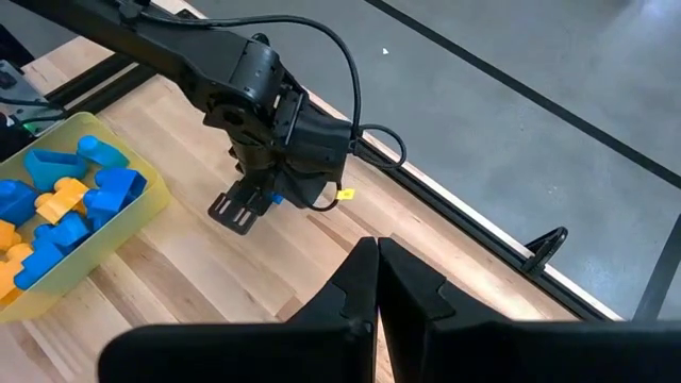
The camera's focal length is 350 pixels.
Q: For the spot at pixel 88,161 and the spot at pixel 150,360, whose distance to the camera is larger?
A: The spot at pixel 88,161.
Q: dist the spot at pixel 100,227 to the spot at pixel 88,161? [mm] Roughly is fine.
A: 127 millimetres.
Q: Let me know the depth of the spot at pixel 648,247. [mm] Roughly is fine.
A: 1503 millimetres.
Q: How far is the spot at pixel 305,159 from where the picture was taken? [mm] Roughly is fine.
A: 355 millimetres.
